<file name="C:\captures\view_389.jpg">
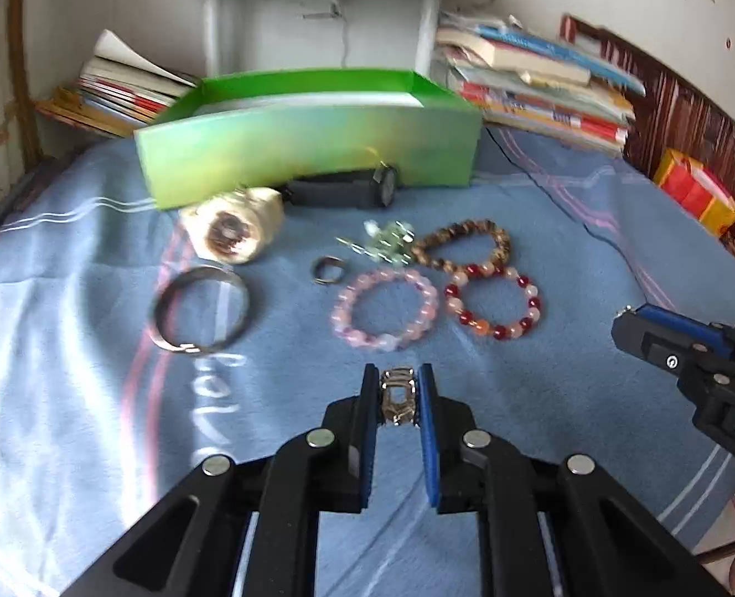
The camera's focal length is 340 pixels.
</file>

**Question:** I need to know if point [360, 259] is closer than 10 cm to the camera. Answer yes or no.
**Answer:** No

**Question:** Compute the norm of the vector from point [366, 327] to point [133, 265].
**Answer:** The real-world distance between point [366, 327] and point [133, 265] is approximately 16.9 cm.

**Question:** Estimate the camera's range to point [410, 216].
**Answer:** Looking through the camera, point [410, 216] is about 24.5 cm away.

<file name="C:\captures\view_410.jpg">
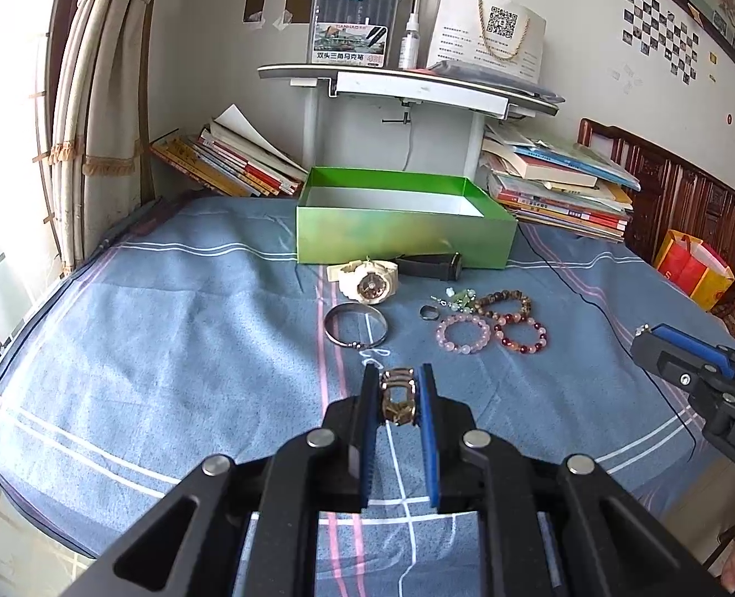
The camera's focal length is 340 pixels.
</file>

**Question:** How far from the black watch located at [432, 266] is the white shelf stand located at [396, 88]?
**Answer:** A straight line from the white shelf stand located at [396, 88] to the black watch located at [432, 266] would be 24.3 cm long.

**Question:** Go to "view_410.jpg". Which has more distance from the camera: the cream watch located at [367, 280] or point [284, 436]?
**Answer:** Of point [284, 436] and the cream watch located at [367, 280], the one sitting further away is the cream watch located at [367, 280].

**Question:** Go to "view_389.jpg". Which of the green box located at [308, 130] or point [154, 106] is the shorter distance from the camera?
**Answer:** Between the green box located at [308, 130] and point [154, 106], the one closer to the camera is the green box located at [308, 130].

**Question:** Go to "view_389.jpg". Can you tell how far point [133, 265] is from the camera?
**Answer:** Point [133, 265] sits 19.5 cm from the camera.

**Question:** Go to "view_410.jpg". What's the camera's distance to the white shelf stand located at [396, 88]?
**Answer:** The distance between the lens and the white shelf stand located at [396, 88] is 38.8 cm.

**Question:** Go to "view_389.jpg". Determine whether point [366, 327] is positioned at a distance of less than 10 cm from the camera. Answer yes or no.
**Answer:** No

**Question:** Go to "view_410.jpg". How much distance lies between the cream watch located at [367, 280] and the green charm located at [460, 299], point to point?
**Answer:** The Euclidean distance from the cream watch located at [367, 280] to the green charm located at [460, 299] measures 10.2 cm.

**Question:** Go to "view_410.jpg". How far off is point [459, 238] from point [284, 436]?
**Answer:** Measured point to point, point [284, 436] and point [459, 238] are 30.1 cm apart.

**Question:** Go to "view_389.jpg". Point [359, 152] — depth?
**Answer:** The distance from the camera to point [359, 152] comes out to 24.0 cm.

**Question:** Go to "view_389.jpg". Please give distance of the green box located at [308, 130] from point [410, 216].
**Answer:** distance from the green box located at [308, 130] to point [410, 216] is roughly 9.9 cm

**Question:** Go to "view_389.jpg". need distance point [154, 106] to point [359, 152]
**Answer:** The distance separating point [154, 106] and point [359, 152] is roughly 35.5 cm.

